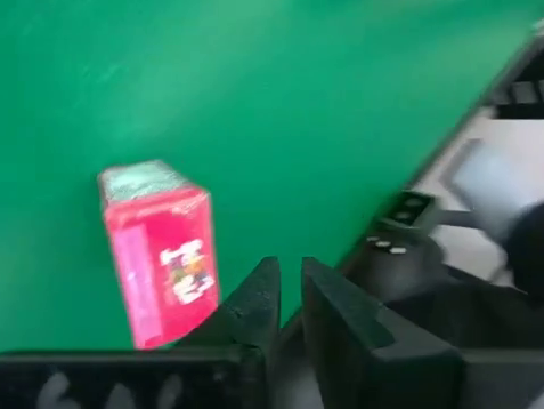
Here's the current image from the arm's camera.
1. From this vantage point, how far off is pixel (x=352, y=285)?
Estimated at 8.7 centimetres.
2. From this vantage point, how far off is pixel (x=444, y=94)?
Estimated at 41.2 centimetres.
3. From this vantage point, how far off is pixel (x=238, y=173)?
Estimated at 30.6 centimetres.
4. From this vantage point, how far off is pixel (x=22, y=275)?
Estimated at 23.9 centimetres.
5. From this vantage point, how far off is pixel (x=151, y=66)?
Estimated at 25.6 centimetres.
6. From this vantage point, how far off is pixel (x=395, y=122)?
Estimated at 38.4 centimetres.
